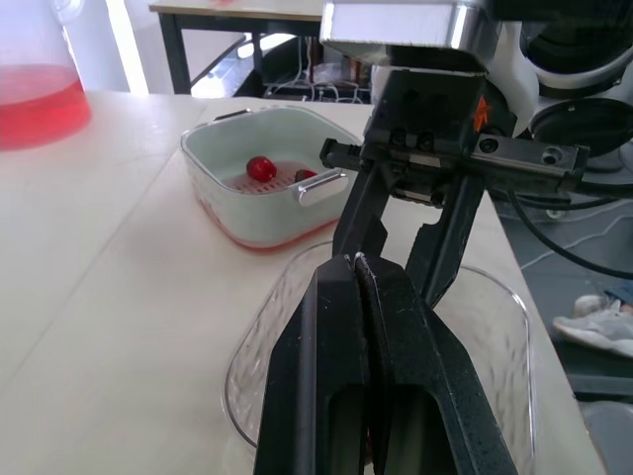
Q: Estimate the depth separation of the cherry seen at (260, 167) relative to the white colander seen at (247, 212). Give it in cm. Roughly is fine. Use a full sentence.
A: The offset in depth of the cherry seen at (260, 167) relative to the white colander seen at (247, 212) is 10 cm.
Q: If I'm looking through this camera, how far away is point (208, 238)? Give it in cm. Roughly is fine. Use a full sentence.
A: The camera is separated from point (208, 238) by 37 cm.
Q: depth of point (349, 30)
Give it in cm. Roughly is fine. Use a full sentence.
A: Point (349, 30) lies at roughly 10 cm from the camera.
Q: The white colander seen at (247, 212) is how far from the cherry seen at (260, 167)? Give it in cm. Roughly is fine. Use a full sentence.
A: The cherry seen at (260, 167) and the white colander seen at (247, 212) are 11 cm apart.
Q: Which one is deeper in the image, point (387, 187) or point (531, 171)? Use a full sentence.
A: Checking point (531, 171) against point (387, 187), the farther from the camera turns out to be point (387, 187).
